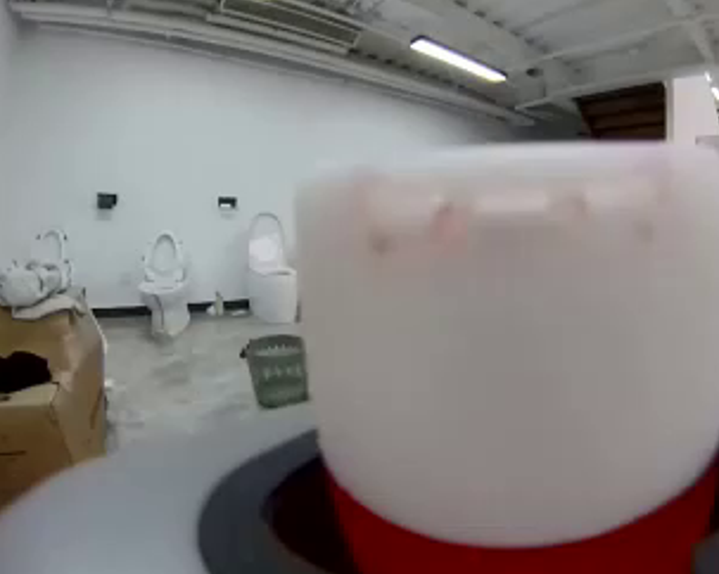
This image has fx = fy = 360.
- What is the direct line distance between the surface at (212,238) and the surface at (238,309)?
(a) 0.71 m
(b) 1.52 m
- a
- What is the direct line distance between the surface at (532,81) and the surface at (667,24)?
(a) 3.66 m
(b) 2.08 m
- b
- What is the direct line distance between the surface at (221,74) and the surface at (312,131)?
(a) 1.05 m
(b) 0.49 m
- a
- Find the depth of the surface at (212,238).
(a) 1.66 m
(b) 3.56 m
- b
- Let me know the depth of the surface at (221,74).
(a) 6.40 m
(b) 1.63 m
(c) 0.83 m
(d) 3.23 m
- d
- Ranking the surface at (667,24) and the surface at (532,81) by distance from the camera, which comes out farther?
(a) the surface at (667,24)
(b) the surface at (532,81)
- b
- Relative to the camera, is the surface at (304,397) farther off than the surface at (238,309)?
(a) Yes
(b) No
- b
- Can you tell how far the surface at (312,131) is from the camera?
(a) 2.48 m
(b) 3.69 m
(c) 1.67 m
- b
